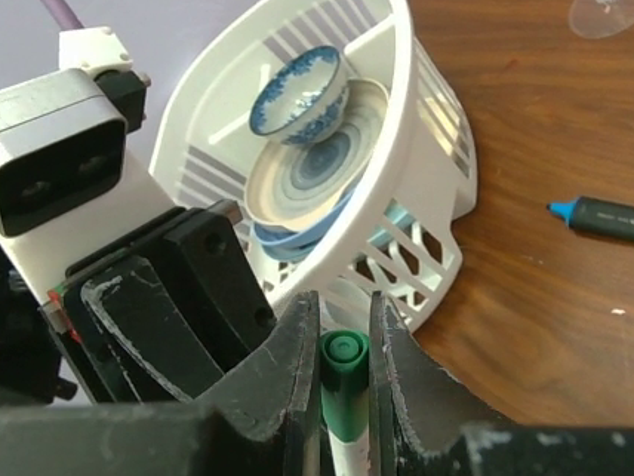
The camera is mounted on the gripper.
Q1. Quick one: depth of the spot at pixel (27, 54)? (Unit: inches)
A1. approx. 23.9 in

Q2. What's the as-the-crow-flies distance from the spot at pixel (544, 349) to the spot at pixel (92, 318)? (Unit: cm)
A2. approx. 32.4 cm

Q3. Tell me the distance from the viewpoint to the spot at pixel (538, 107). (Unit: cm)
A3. approx. 51.3 cm

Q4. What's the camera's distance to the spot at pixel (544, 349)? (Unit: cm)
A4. approx. 40.8 cm

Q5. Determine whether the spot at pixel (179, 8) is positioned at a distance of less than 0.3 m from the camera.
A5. nope

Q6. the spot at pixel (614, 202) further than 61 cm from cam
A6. nope

